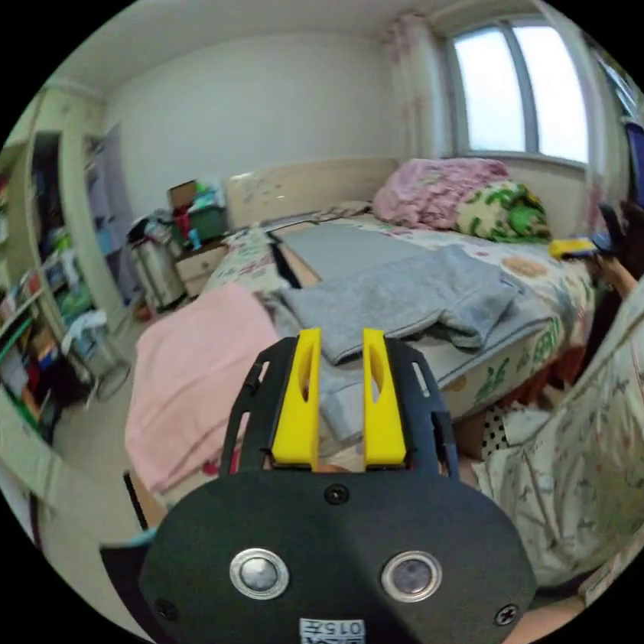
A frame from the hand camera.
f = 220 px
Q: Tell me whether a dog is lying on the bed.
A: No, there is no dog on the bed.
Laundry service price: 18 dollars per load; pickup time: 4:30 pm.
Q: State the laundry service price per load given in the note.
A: The laundry service price is 18 dollars per load.
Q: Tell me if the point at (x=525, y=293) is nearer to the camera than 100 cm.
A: Yes.
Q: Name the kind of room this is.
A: A bedroom
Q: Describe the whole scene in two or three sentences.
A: A black gripper with yellow fingers points toward a bed where grey clothing is laid out beside a folded pink cloth. Rumpled bedding is piled near a bright window, and a person in light patterned clothing is partly visible on the right. Cluttered shelves and cabinets line the left side.
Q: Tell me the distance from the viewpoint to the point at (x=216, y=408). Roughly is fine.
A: Approx. 36 cm.
